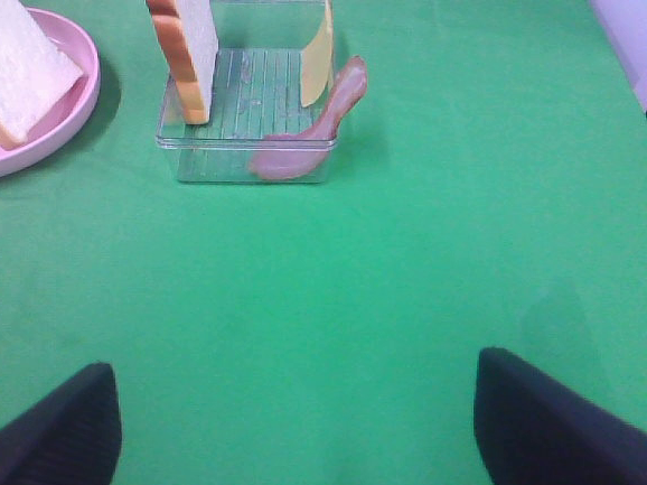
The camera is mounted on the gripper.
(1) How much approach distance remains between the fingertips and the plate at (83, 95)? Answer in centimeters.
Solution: 39.8 cm or so.
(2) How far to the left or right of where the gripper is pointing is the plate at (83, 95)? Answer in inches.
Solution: It's 6.6 in left.
